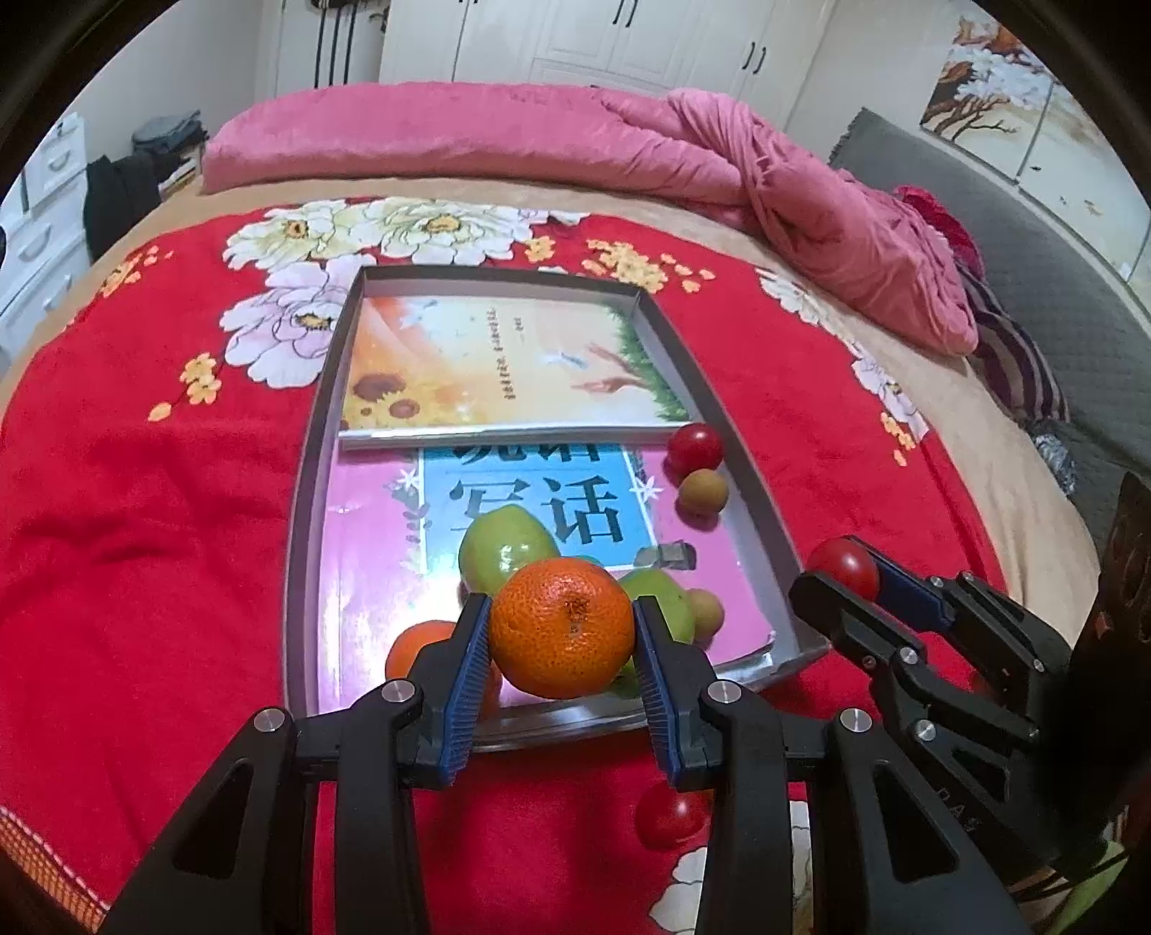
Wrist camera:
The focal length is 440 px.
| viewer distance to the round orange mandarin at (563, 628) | 10.0 cm |
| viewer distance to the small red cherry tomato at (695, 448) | 23.9 cm |
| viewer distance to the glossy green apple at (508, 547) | 16.5 cm |
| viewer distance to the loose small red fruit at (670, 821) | 13.7 cm |
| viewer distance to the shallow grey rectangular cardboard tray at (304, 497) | 16.6 cm |
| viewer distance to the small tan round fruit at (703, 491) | 22.9 cm |
